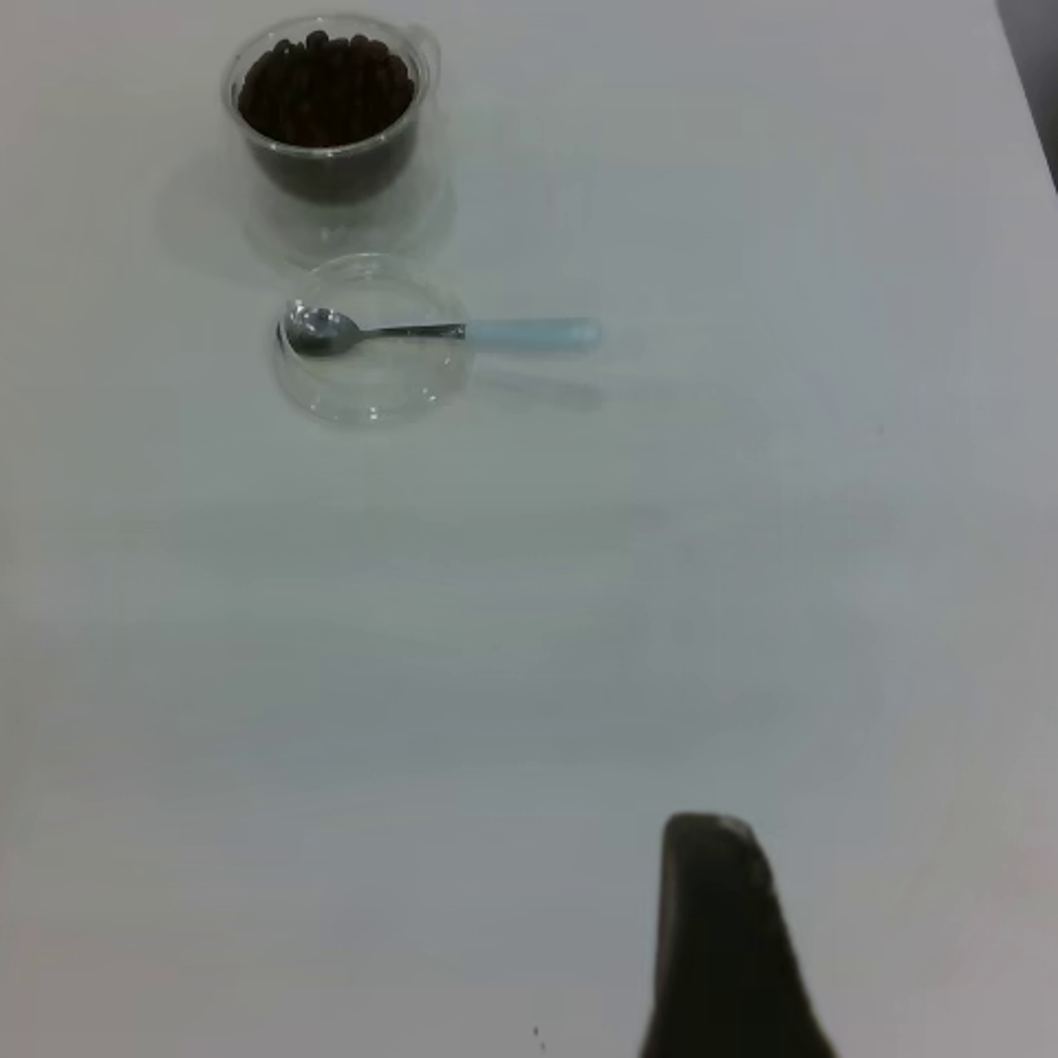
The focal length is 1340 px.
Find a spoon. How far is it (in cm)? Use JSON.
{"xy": [320, 331], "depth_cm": 59.3}
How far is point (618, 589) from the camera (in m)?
0.525
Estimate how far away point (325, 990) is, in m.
0.453
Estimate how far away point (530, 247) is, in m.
0.616
